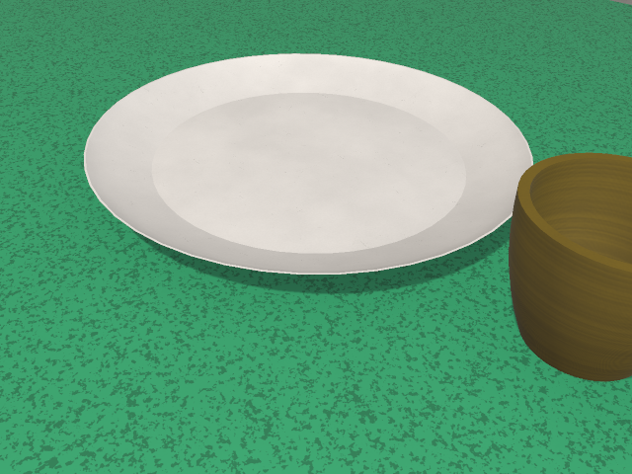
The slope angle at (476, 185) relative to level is 22 degrees.
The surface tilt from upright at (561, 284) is 5 degrees.
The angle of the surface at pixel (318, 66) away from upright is 64 degrees.
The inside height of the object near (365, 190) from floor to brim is 1.5 centimetres.
